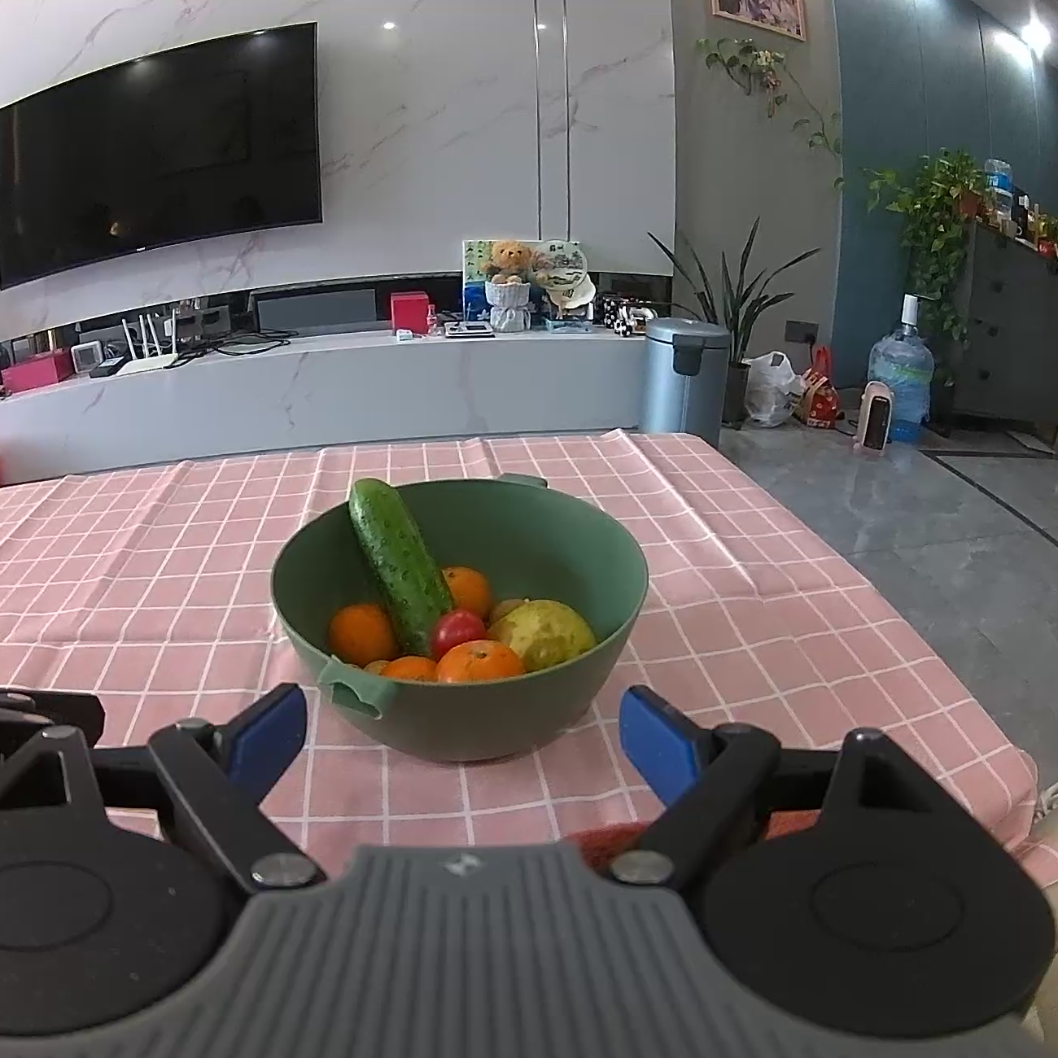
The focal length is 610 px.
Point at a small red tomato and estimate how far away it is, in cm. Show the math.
Location: (459, 629)
Edge pixels: (429, 642), (481, 618)
Apparent size = sqrt((481 - 429)**2 + (642 - 618)**2) = 57 px
Physical size ~ 2.9 cm
Depth = focal length * physical size / apparent size = 610 * 2.9 / 57 = 31.0 cm
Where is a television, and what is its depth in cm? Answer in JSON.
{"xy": [150, 147], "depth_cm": 144.3}
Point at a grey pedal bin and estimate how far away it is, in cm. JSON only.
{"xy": [684, 375], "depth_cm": 151.2}
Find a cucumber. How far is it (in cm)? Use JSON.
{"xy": [400, 562], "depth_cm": 33.8}
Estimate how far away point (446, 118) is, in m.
1.61
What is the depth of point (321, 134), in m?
1.59
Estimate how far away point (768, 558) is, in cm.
45.9
